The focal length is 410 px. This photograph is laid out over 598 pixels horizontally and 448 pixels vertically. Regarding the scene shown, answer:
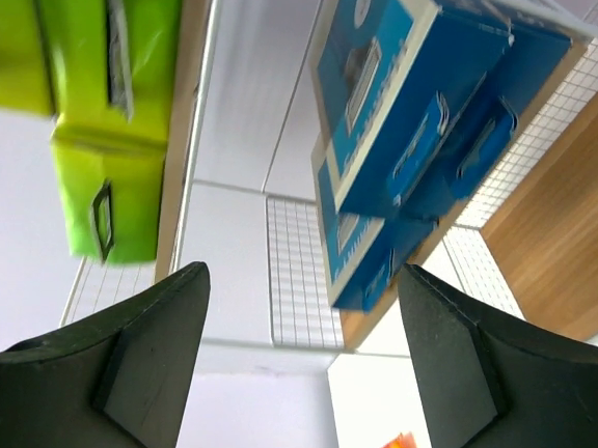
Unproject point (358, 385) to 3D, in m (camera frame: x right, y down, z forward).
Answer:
(0.126, 0.339, 0.865)

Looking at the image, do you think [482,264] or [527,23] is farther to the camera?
[482,264]

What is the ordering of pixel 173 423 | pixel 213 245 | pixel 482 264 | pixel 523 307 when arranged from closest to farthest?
pixel 173 423
pixel 213 245
pixel 523 307
pixel 482 264

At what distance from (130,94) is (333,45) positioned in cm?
16.3

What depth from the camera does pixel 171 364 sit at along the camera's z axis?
11.1 centimetres

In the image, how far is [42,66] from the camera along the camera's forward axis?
17.1 cm

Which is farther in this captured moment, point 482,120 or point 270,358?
point 270,358

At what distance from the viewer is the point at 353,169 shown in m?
0.21

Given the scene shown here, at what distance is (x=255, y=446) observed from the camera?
917mm

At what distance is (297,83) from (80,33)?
0.26 meters

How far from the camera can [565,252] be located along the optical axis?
428 millimetres

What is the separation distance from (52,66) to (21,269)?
1.769 ft

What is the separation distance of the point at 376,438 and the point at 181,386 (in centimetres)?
76.1

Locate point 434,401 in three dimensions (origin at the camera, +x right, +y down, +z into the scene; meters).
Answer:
(0.035, 0.046, 0.106)

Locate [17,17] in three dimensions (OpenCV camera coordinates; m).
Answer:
(-0.109, -0.080, 0.155)

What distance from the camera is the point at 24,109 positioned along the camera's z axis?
18.4 cm

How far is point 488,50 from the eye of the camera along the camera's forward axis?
16.0cm

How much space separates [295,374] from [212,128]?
0.76m

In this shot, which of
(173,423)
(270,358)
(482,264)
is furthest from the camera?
(270,358)

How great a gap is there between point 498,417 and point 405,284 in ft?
0.22

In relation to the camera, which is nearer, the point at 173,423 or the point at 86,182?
the point at 173,423

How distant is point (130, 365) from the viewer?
0.09 metres

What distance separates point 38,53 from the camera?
16.7 centimetres
